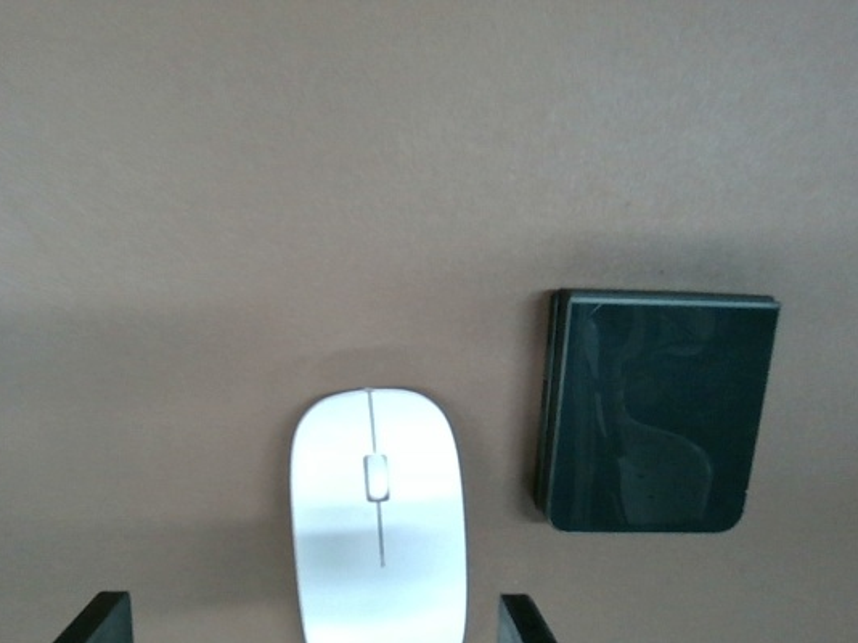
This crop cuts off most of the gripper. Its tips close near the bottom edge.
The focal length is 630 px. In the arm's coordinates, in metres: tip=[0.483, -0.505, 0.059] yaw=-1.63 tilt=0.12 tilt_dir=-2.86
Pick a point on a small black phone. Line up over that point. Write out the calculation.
Small black phone: pixel (654, 410)
Where the gripper would land: (317, 557)
Error right in the picture ≈ 0.114 m
Error up in the picture ≈ 0.045 m
Picture right, in the arm's axes = (cos(yaw), sin(yaw)) = (cos(-1.63), sin(-1.63)) = (-0.059, -0.998)
Picture up, in the arm's axes = (-sin(yaw), cos(yaw)) = (0.998, -0.059)
Move = error right * picture right + error up * picture up = 0.114 * (-0.059, -0.998) + 0.045 * (0.998, -0.059) = (0.038, -0.116) m
Target = tip + move = (0.483, -0.505) + (0.038, -0.116) = (0.521, -0.621) m
Distance to move = sqrt(0.038^2 + (-0.116)^2) = 0.122 m
Lined up before the move (within 0.02 m)? 0.122 >= 0.02, so no
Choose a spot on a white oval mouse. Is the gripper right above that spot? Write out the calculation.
White oval mouse: pixel (375, 537)
Where the gripper would land: (317, 557)
Error right in the picture ≈ 0.020 m
Error up in the picture ≈ 0.007 m
Picture right, in the arm's axes = (cos(yaw), sin(yaw)) = (cos(-1.63), sin(-1.63)) = (-0.059, -0.998)
Picture up, in the arm's axes = (-sin(yaw), cos(yaw)) = (0.998, -0.059)
Move = error right * picture right + error up * picture up = 0.020 * (-0.059, -0.998) + 0.007 * (0.998, -0.059) = (0.006, -0.020) m
Target = tip + move = (0.483, -0.505) + (0.006, -0.020) = (0.489, -0.525) m
Distance to move = sqrt(0.006^2 + (-0.020)^2) = 0.021 m
Lined up (within 0.02 m)? 0.021 >= 0.02, so no
